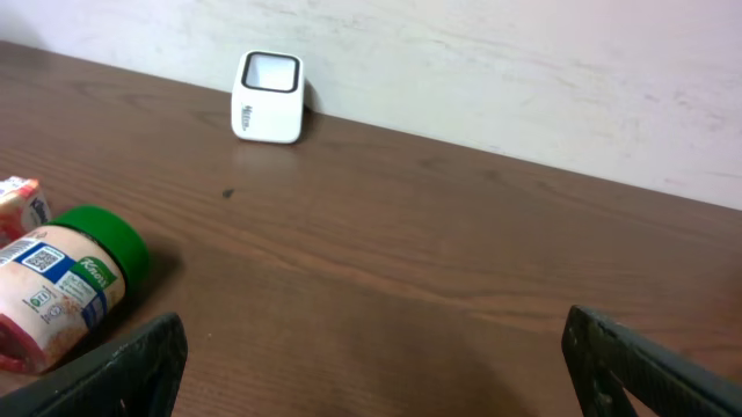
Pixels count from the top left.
1. How far away from the fingertips is the jar at (75, 264)?
8.0 in.
